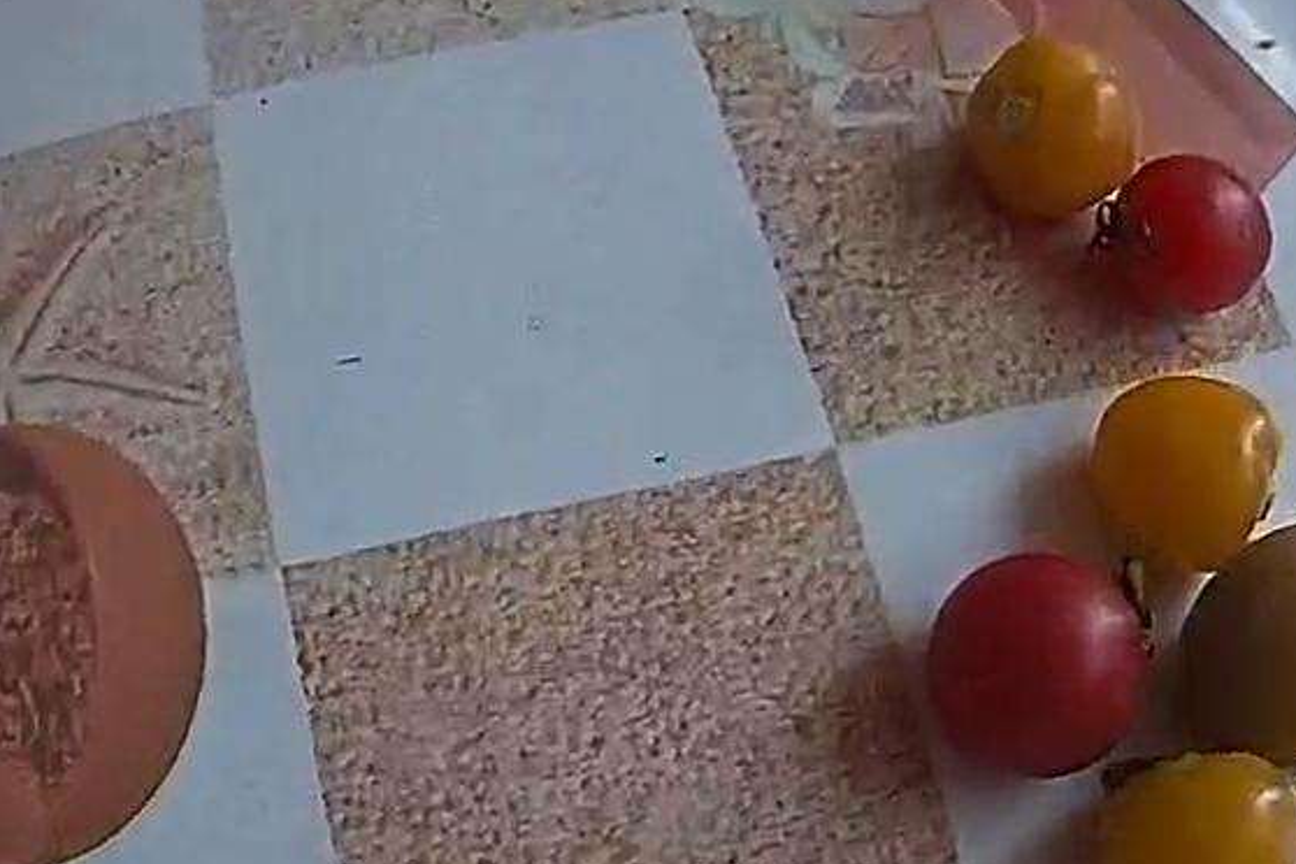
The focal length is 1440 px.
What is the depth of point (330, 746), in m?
0.150
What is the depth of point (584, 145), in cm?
17.4
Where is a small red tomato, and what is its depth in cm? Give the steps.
Pixel: (1034, 653)
Edges: (1012, 770), (1060, 557)
Apparent size = √((1060 - 1012)² + (770 - 557)²) = 218 px
Real size ≈ 2.2 cm
Depth = focal length · real size / apparent size = 1440 · 2.2 / 218 = 14.5 cm
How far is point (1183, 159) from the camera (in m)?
0.155
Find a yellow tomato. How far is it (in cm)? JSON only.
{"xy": [1190, 456], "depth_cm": 14.3}
